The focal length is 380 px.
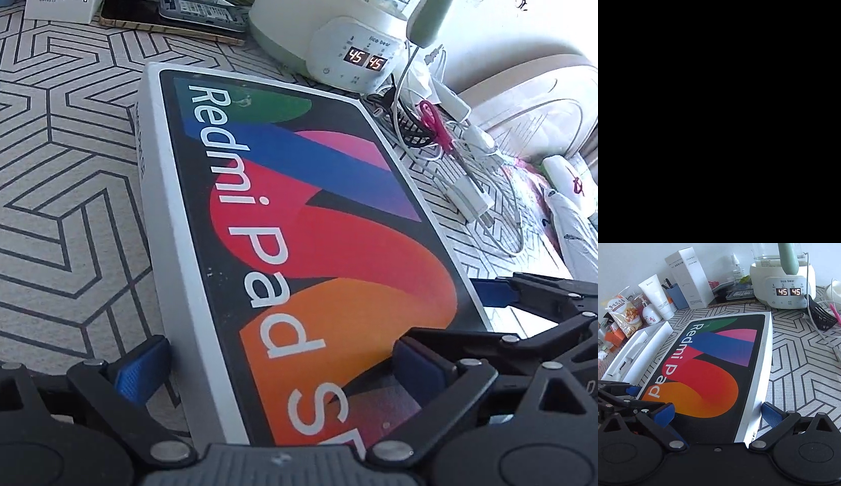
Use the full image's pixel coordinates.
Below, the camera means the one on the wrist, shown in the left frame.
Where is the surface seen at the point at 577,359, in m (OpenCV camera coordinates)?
(0.104, 0.042, 0.107)

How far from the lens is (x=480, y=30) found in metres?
0.687

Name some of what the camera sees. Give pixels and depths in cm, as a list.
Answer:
- tabletop [63,224]: 16.0 cm

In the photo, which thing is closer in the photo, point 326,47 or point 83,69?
point 83,69

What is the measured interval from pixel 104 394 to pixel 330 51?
13.20 inches

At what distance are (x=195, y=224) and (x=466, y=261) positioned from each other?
25.0cm

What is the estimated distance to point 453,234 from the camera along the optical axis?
0.326 m

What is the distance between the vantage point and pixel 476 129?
48.6 centimetres

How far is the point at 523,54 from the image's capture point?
82.3 centimetres

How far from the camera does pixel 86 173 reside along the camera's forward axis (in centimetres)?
18.4

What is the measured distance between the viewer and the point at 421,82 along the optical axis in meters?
0.449

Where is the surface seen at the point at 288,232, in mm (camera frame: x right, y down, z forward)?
(-5, -5, 164)

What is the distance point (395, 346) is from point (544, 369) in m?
0.065

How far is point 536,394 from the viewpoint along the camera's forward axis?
2.86 inches

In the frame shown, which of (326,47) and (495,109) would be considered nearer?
(326,47)

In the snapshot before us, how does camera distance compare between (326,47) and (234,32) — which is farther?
(234,32)

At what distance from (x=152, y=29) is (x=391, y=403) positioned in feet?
1.171

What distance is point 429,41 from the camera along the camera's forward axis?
11.23 inches
